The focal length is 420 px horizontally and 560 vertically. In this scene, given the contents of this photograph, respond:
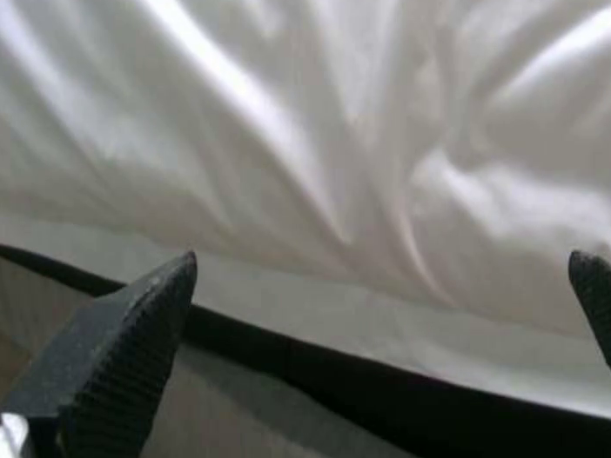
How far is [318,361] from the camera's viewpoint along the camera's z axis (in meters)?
0.373

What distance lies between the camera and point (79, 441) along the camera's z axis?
75 millimetres

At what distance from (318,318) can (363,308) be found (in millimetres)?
33

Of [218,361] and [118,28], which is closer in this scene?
[118,28]

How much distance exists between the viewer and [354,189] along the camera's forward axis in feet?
0.866

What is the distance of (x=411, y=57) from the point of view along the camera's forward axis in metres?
0.240

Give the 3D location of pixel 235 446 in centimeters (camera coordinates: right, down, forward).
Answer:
(-6.7, 15.8, 40.9)

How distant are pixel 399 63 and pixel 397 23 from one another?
0.054ft

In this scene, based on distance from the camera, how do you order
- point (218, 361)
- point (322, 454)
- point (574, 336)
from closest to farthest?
point (574, 336) → point (322, 454) → point (218, 361)

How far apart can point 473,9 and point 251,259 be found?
188 millimetres

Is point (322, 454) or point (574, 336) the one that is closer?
point (574, 336)

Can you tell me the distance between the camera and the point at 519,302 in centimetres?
24.5

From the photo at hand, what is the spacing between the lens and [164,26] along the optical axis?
290mm

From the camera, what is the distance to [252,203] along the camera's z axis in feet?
0.963

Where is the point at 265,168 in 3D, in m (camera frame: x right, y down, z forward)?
(-0.025, -0.029, 0.282)

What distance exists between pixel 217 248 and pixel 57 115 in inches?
5.53

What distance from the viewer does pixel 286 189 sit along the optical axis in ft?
0.919

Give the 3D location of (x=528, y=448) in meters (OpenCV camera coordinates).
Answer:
(0.161, 0.119, 0.284)

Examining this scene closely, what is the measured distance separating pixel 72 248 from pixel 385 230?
0.919 feet

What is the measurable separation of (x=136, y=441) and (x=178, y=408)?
383 millimetres

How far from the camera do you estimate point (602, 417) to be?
243 millimetres

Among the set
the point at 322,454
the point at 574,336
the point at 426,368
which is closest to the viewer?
the point at 574,336

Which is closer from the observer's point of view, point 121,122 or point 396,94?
point 396,94
